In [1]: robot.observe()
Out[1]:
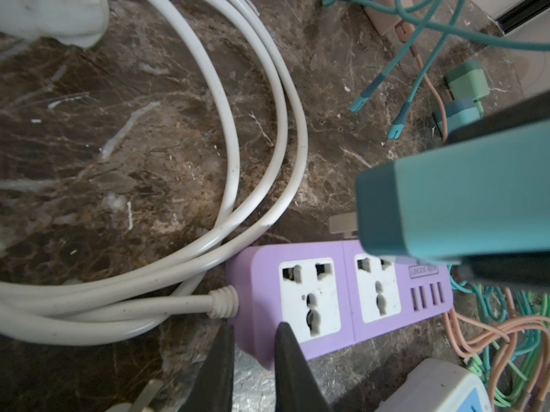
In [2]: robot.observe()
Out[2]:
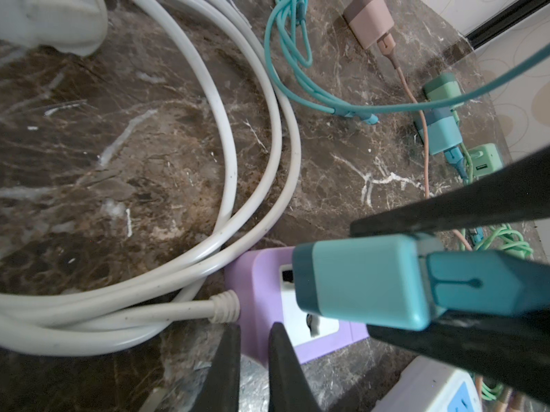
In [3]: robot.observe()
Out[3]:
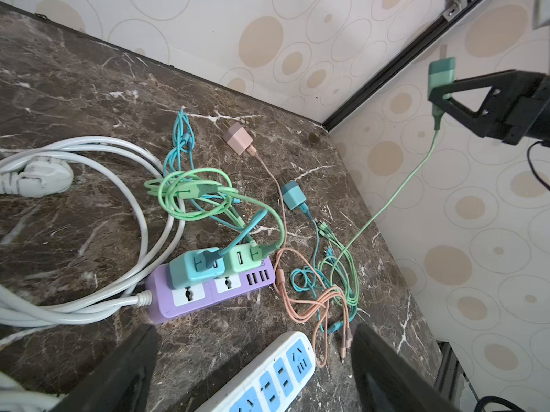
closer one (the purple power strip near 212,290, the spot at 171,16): purple power strip near 212,290
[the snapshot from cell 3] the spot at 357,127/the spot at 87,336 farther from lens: spot at 357,127
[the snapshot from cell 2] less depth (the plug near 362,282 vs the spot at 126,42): plug near 362,282
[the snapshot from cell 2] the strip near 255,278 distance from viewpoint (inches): 4
